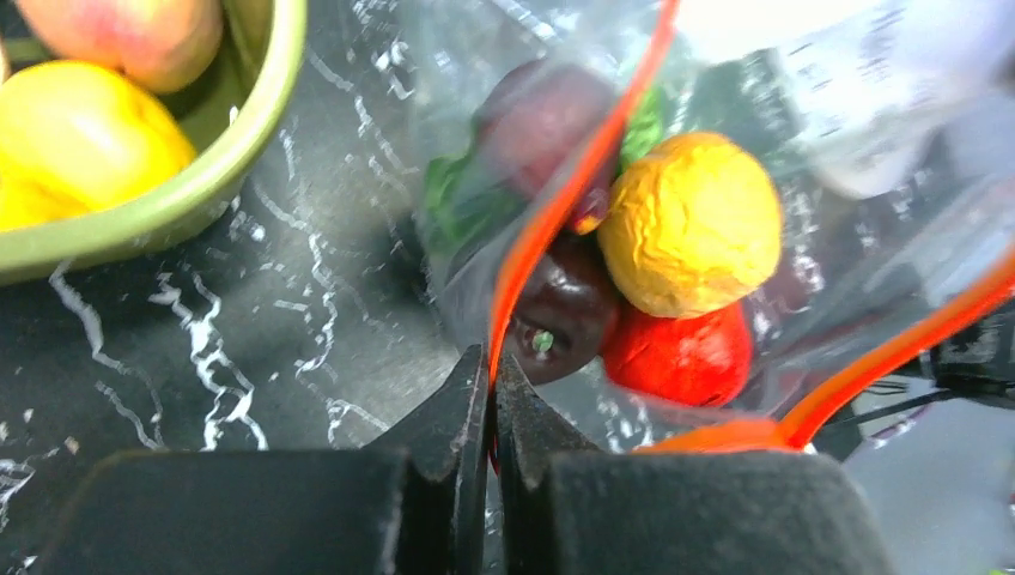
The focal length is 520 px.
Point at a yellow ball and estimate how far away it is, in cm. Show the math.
Pixel: (692, 227)
Edges: (608, 266), (772, 184)
Size in pixels = sqrt((772 - 608)**2 + (266 - 184)**2) = 183 px
Physical size ~ 5.3 cm
Depth = focal length * physical size / size in pixels = 520 * 5.3 / 183 = 15.1 cm
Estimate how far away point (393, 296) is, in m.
0.322
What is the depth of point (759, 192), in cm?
14.9
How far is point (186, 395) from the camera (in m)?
0.277
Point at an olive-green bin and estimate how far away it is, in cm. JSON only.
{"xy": [117, 242], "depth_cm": 12.9}
